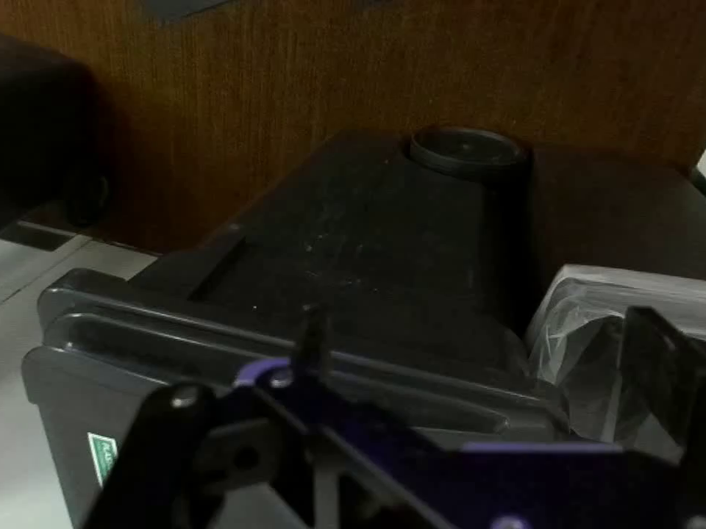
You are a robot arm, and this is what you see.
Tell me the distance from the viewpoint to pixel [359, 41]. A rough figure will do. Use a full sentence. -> Pixel [359, 41] has a depth from the camera of 1.37 meters.
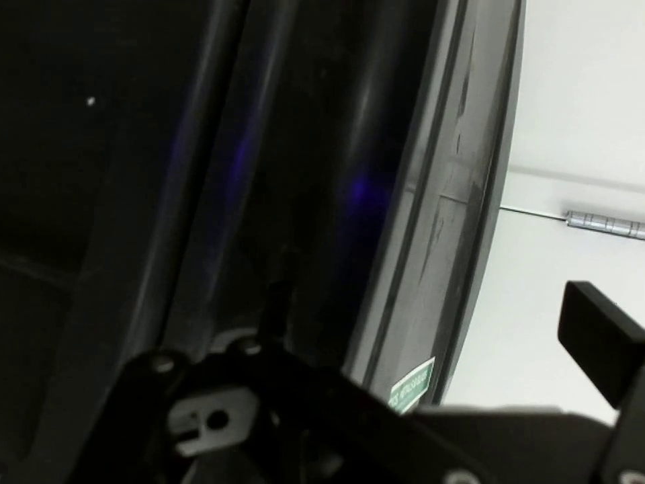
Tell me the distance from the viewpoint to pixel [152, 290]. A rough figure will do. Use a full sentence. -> Pixel [152, 290] has a depth from the camera of 0.15 meters.
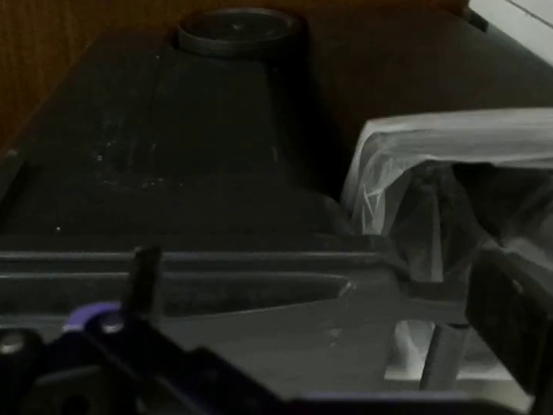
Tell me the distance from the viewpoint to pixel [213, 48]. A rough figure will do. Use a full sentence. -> Pixel [213, 48] has a depth from the camera of 1.15 meters.
